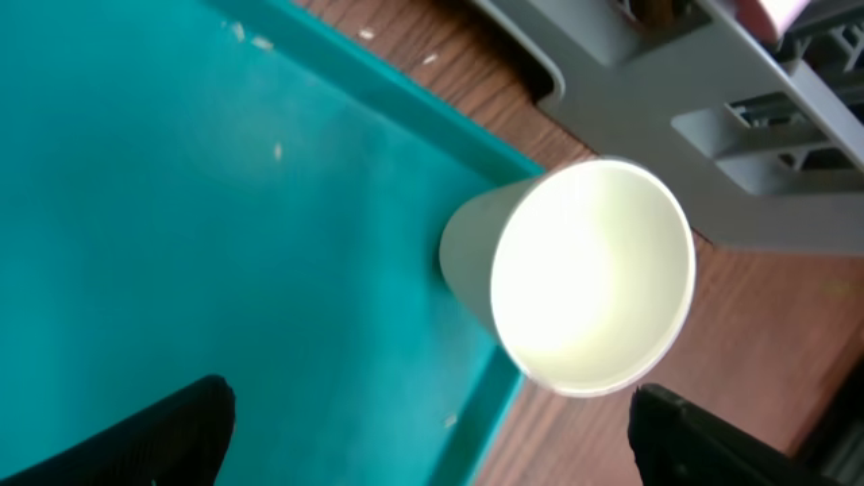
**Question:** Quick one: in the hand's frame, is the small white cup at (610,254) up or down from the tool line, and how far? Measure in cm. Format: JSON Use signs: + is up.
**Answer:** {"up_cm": 0.3}

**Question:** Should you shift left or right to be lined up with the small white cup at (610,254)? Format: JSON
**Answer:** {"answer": "right"}

